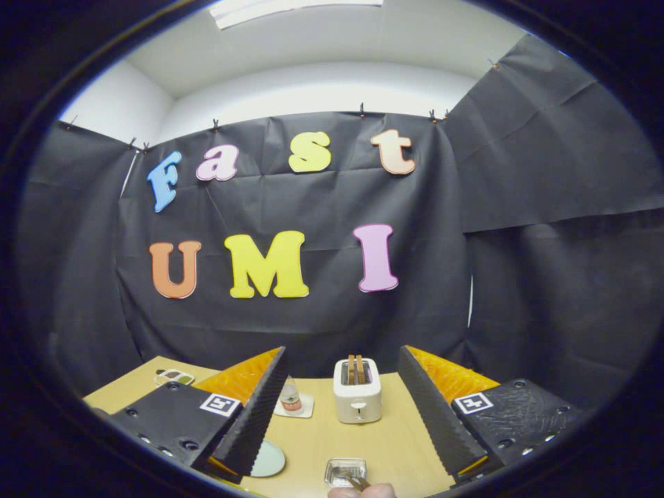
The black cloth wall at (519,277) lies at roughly 50.0 centimetres from the camera.
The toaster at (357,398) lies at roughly 41.2 centimetres from the camera.
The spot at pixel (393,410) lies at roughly 47.4 centimetres from the camera.
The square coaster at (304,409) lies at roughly 50.9 centimetres from the camera.
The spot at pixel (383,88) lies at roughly 98.4 centimetres from the camera.
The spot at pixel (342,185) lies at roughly 91.7 centimetres from the camera.
